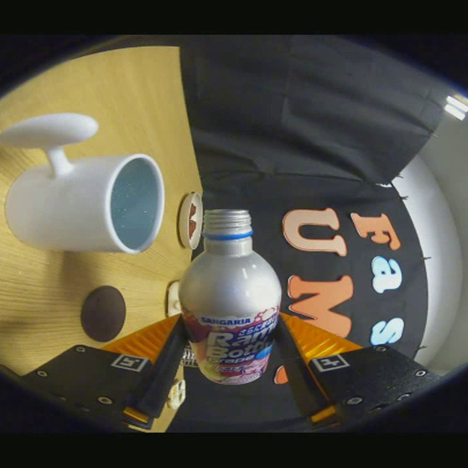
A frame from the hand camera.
Q: distance between the dark round coaster at <103, 307> and the white mug at <82, 207>?
A: 210 mm
B: 101 mm
C: 48 mm
D: 438 mm
Answer: A
Jaw opening for the bottle?
A: 120 mm
B: 57 mm
Answer: B
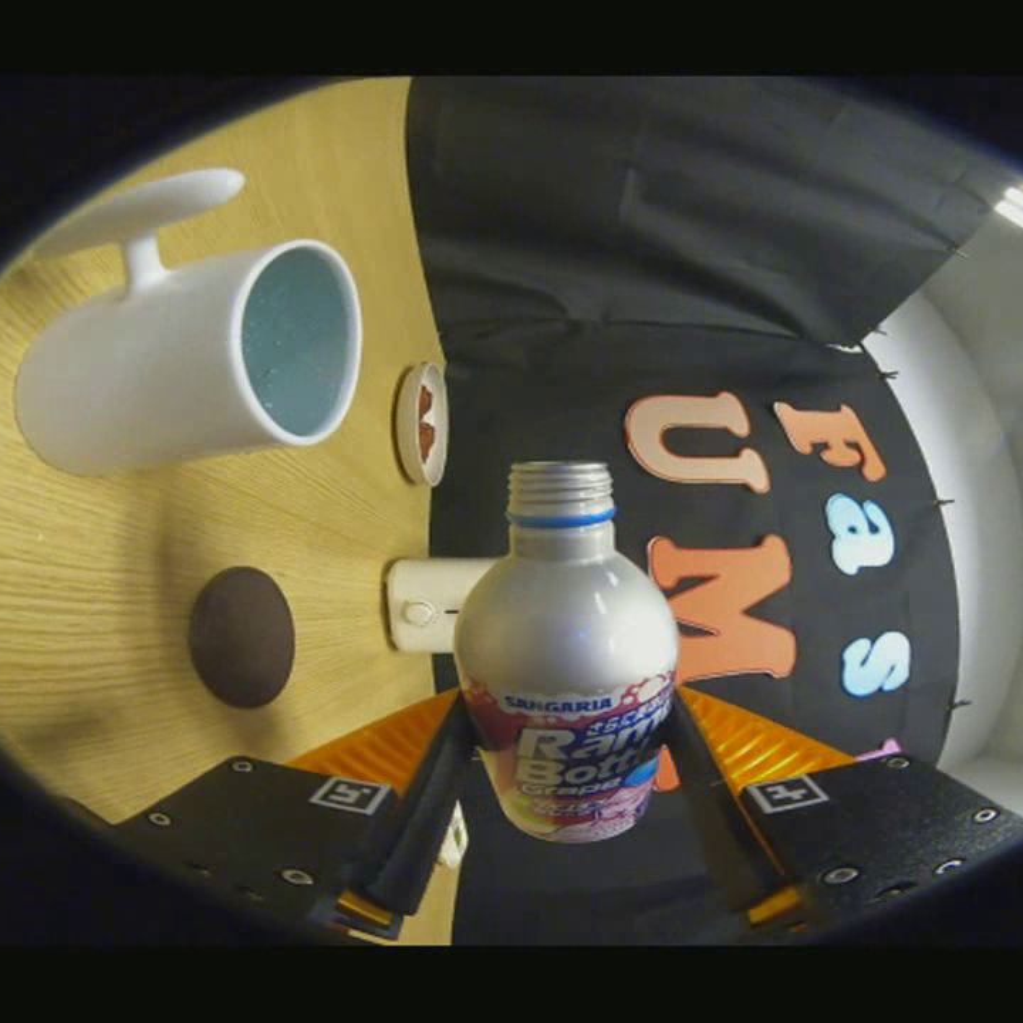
Q: distance between the dark brown round coaster at <239, 634> and the white cup at <201, 364>?
A: 804 mm
B: 325 mm
C: 511 mm
D: 207 mm
Answer: D
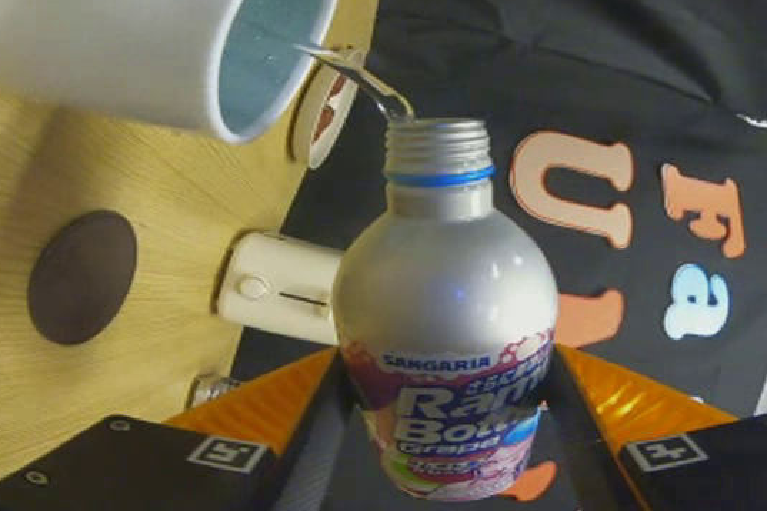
Q: distance between the bottle at <446, 287> and the white cup at <134, 13>?
A: 172 mm
B: 89 mm
C: 335 mm
D: 46 mm
Answer: B
